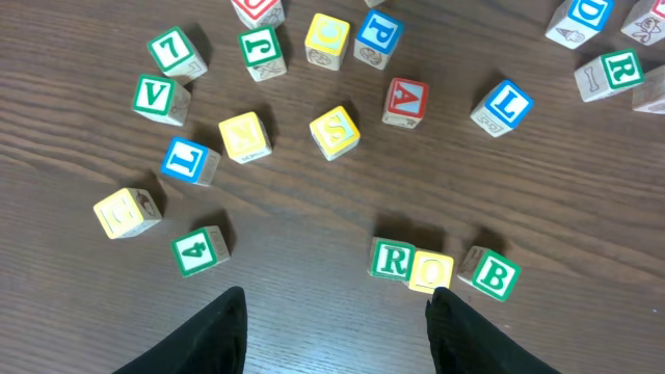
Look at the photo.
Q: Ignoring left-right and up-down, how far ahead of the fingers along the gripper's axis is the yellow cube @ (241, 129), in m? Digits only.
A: 0.184
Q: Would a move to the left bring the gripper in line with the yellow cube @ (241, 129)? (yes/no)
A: Yes
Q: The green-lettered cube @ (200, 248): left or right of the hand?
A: left
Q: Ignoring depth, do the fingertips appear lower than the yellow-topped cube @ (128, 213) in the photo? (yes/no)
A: Yes
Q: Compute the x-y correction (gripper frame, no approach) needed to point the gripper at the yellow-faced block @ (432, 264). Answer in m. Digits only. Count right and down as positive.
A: 0.074, 0.092
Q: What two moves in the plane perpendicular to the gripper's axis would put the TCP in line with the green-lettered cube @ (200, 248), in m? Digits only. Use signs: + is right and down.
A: -0.102, 0.082
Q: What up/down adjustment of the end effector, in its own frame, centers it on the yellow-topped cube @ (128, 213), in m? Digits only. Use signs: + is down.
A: 0.059
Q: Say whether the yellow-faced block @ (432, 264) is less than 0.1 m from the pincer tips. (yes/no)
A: No
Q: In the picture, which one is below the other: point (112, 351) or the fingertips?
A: Point (112, 351)
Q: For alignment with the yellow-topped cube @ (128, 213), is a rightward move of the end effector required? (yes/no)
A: No
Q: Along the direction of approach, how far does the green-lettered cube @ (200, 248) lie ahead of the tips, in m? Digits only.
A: 0.138
